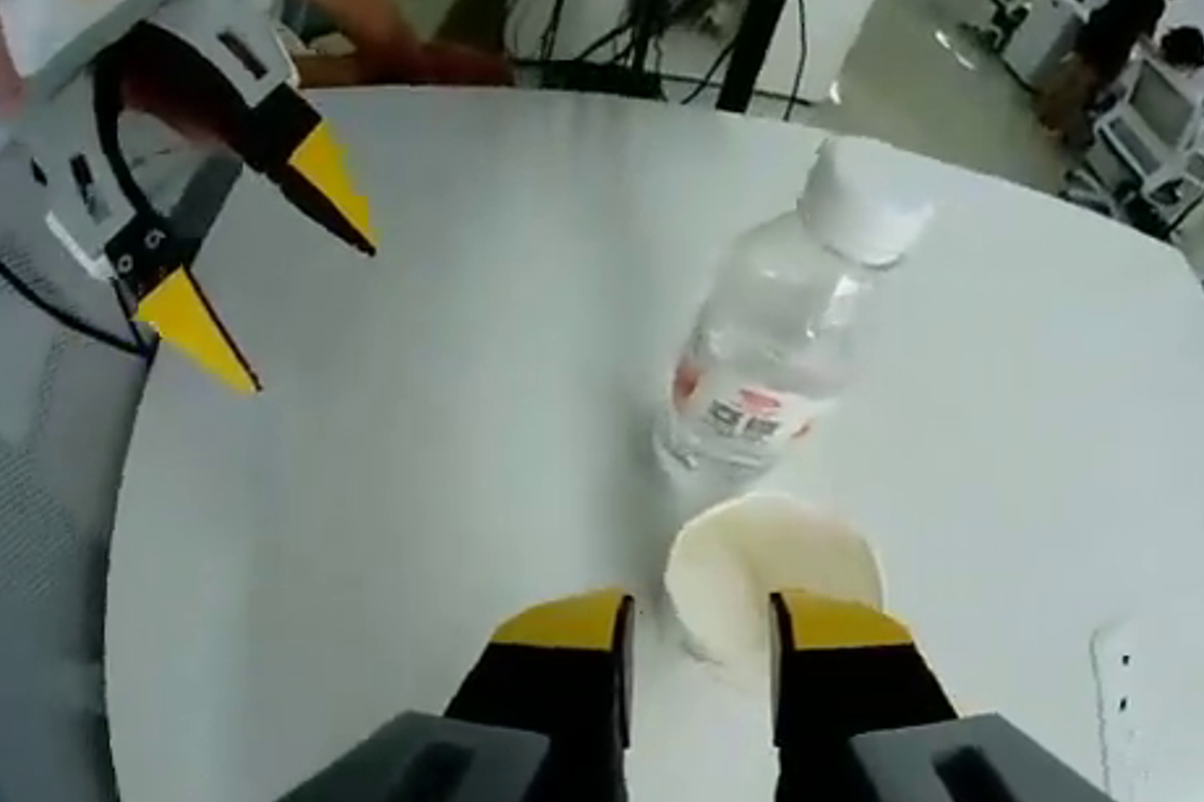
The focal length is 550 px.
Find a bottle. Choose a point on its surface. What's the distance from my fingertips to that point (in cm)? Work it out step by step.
Where the fingertips would meet: pixel (732, 572), depth: about 12.8 cm
Bottle: pixel (769, 356), depth: about 15.3 cm
Ahead = object depth - fingertip depth = 15.3 - 12.8 = 2.5 cm
Right of the fingertips: about 1.2 cm
Down from the fingertips: about -5.3 cm
Distance = sqrt(ahead^2 + right^2 + down^2) = sqrt(2.5^2 + 1.2^2 + (-5.3)^2) = 6.0 cm
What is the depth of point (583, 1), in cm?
145.7
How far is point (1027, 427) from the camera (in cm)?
32.2
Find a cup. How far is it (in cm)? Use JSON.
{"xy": [756, 544], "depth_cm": 16.9}
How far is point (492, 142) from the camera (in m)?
0.347
